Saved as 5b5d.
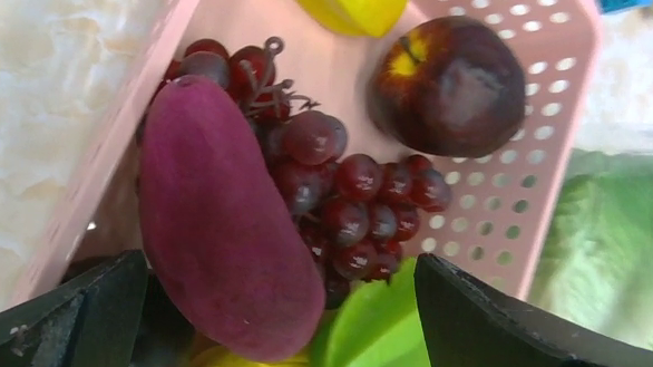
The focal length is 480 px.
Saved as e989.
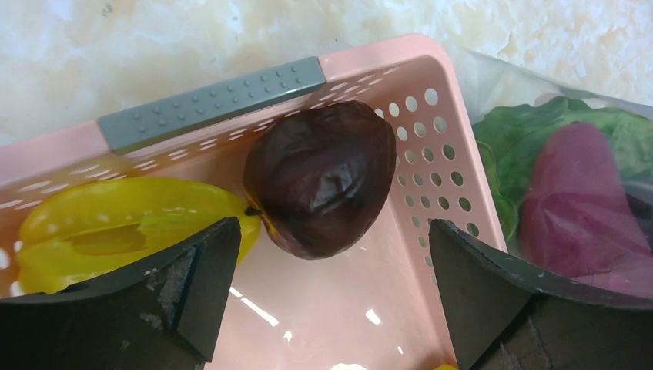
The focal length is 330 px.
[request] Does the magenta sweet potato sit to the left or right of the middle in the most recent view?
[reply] right
